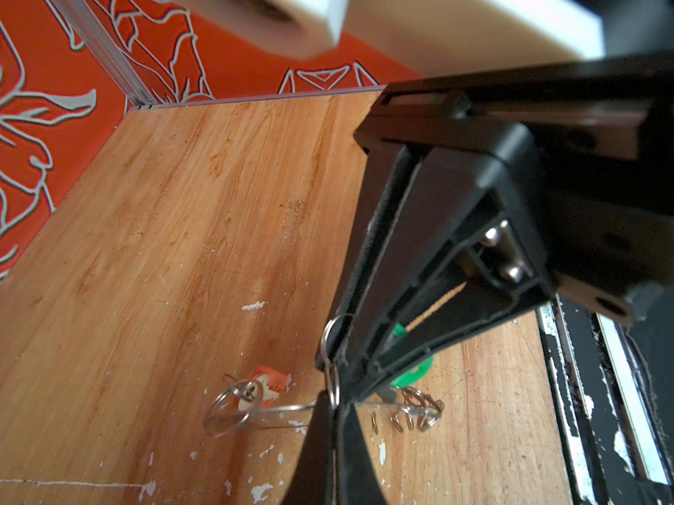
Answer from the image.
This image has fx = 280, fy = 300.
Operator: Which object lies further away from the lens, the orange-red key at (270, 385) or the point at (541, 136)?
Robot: the orange-red key at (270, 385)
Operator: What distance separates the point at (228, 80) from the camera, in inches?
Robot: 24.1in
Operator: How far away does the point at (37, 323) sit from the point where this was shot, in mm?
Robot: 369mm
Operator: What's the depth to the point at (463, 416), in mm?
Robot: 251mm
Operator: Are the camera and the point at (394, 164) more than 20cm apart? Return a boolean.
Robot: false
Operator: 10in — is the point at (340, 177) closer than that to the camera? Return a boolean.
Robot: false
